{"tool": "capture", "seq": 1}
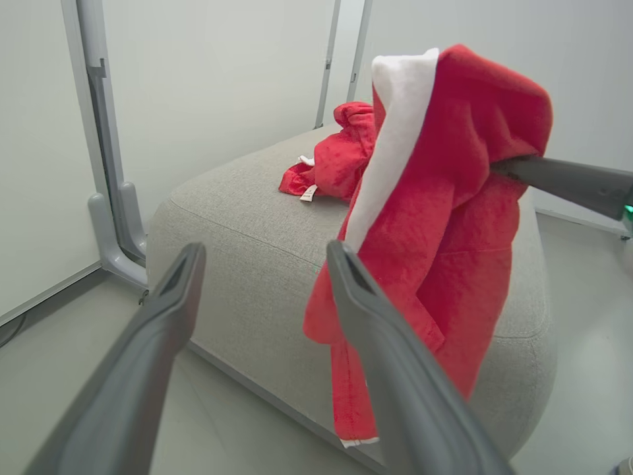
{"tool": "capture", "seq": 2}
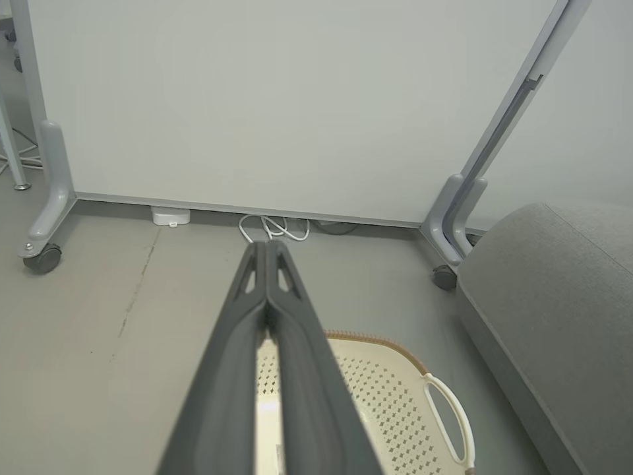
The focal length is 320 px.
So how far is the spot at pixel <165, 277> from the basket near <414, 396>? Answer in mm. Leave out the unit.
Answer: 519
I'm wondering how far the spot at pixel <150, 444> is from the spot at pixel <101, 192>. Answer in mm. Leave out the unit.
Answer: 551
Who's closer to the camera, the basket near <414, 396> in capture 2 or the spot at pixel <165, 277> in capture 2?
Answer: basket near <414, 396> in capture 2
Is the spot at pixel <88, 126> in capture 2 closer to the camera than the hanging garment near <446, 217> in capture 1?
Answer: No.
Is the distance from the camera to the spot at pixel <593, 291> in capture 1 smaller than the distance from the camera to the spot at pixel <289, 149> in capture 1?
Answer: No.
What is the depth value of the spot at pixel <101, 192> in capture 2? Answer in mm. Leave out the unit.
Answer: 695
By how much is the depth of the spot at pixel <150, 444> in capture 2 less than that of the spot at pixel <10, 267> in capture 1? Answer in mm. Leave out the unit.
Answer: 78
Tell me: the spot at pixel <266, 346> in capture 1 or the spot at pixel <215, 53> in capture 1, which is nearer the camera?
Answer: spot at pixel <266, 346> in capture 1
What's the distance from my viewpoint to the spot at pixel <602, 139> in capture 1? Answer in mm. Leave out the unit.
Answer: 1153
